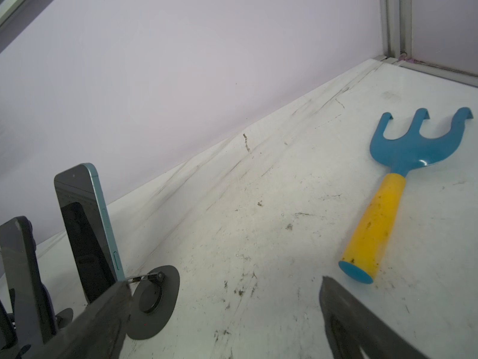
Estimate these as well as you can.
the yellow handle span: 0.103 meters
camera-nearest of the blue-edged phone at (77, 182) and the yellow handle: The yellow handle
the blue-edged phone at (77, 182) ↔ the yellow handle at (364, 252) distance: 0.270 meters
